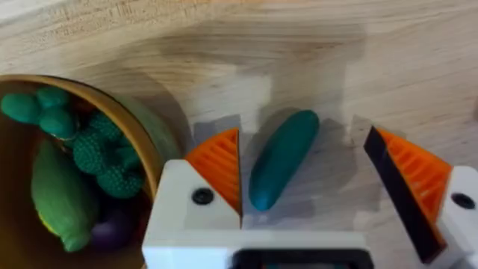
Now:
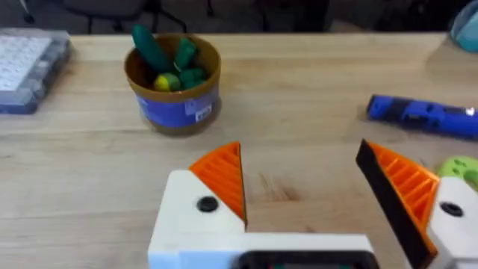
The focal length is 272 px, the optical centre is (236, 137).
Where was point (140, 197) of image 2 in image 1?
out of view
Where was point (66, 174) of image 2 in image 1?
out of view
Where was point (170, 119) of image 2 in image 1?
out of view
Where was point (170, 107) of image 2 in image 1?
out of view
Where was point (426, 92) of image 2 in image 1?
out of view
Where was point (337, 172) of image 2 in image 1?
out of view
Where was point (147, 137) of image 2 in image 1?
out of view
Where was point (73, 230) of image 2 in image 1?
out of view
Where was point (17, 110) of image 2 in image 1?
out of view
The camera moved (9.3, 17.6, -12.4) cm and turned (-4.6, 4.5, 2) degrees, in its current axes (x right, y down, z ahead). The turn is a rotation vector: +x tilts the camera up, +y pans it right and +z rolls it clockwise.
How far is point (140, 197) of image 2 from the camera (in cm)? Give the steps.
Same point in image 1: out of view, so can't triangulate
Depth ~ 34.9 cm
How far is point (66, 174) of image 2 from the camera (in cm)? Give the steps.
Same point in image 1: out of view, so can't triangulate
Depth ~ 36.4 cm
